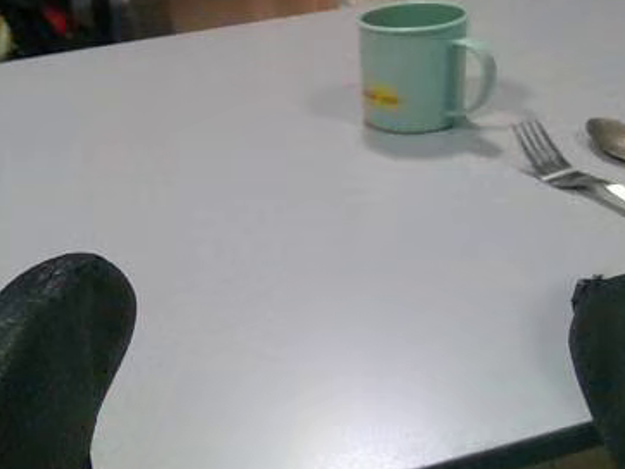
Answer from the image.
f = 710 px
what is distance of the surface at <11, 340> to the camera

Around 71 millimetres.

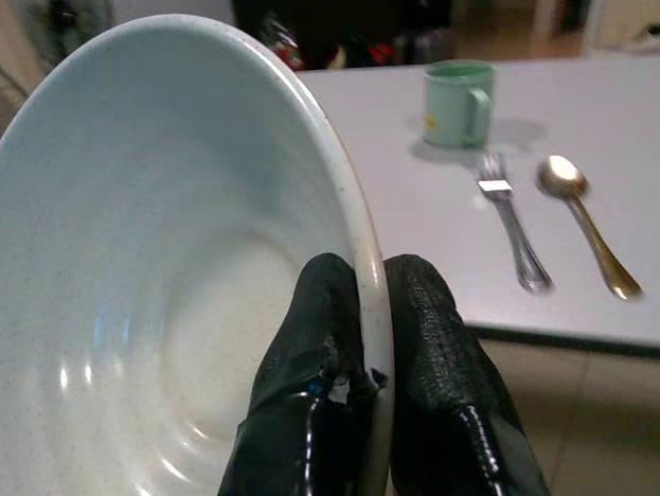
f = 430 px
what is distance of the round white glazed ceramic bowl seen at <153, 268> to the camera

Around 150 millimetres.

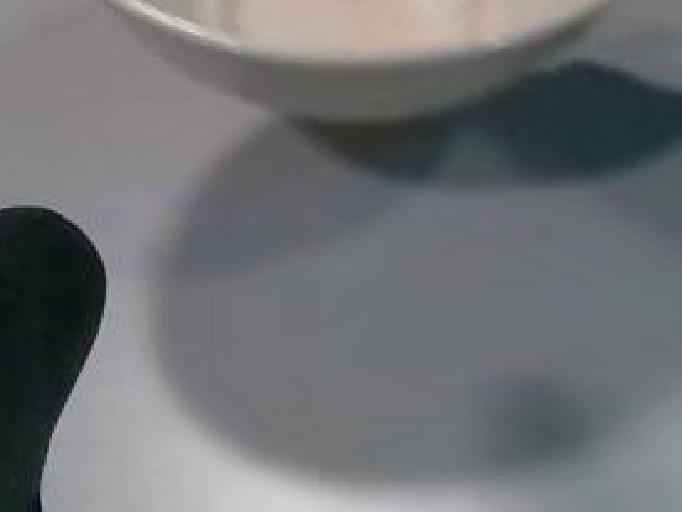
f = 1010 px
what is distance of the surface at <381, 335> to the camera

Around 252 millimetres.

